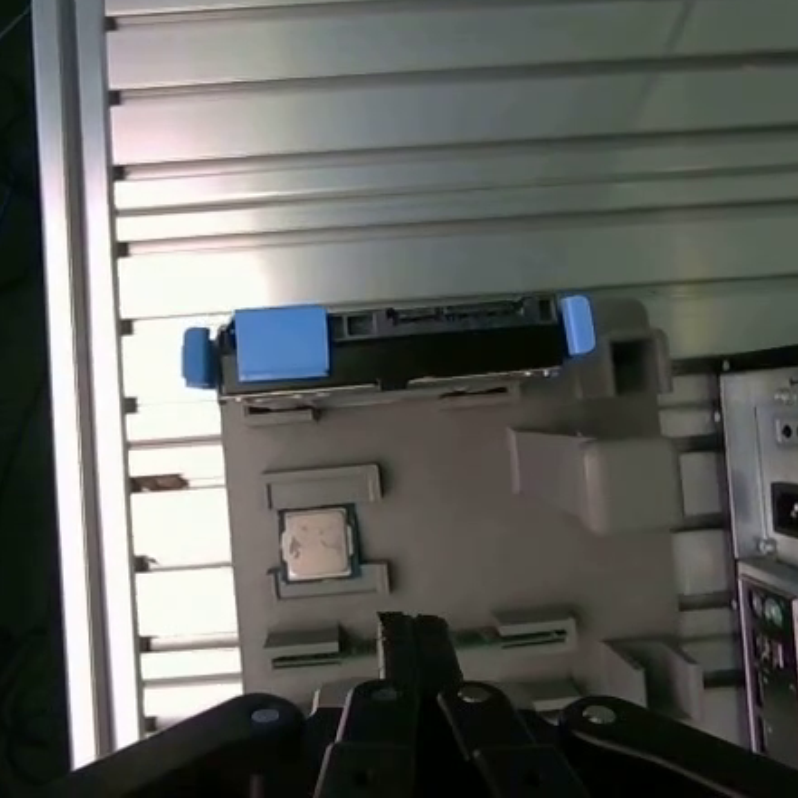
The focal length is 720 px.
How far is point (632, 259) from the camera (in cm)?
36.8
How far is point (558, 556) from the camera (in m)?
0.354
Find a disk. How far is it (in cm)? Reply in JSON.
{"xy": [393, 342], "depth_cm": 20.8}
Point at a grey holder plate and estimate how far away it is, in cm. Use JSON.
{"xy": [456, 475], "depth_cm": 35.4}
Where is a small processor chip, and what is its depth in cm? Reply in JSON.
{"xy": [315, 547], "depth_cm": 34.2}
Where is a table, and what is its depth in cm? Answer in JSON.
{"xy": [511, 111], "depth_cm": 37.0}
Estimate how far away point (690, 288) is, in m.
0.368
